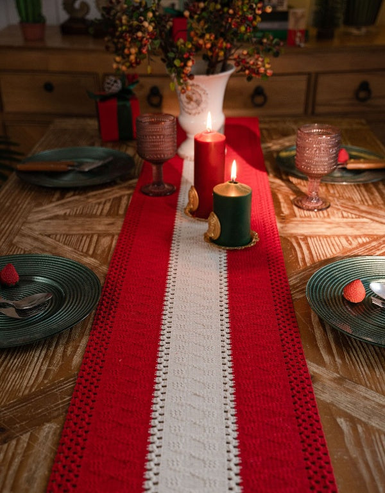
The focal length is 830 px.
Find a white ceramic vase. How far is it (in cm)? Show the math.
Position in the image: (201, 105)
Endpoints: (183, 157), (228, 65)
Apparent size = √((228 − 183)² + (157 − 65)²) = 102 px
Actual size ≈ 23.9 cm
Depth = focal length × actual size ÷ apparent size = 830 × 23.9 ÷ 102 = 194.5 cm
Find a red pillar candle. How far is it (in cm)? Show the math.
Position in the image: (207, 168)
Endpoints: (202, 218), (208, 116)
Apparent size = √((208 − 202)² + (218 − 116)²) = 102 px
Actual size ≈ 20.2 cm
Depth = focal length × actual size ÷ apparent size = 830 × 20.2 ÷ 102 = 164.4 cm
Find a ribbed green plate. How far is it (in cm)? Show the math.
Position in the image: (80, 177)
Endpoints: (17, 172), (134, 163)
Apparent size = √((134 − 17)² + (172 − 163)²) = 117 px
Actual size ≈ 26.2 cm
Depth = focal length × actual size ÷ apparent size = 830 × 26.2 ÷ 117 = 185.9 cm
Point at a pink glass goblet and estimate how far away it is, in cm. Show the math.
Position in the image: (316, 161)
Endpoints: (310, 210), (321, 123)
Apparent size = √((321 − 310)² + (210 − 123)²) = 88 px
Actual size ≈ 17.5 cm
Depth = focal length × actual size ÷ apparent size = 830 × 17.5 ÷ 88 = 165.1 cm
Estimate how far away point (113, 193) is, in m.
1.789
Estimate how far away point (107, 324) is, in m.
1.364
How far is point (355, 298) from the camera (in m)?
1.369
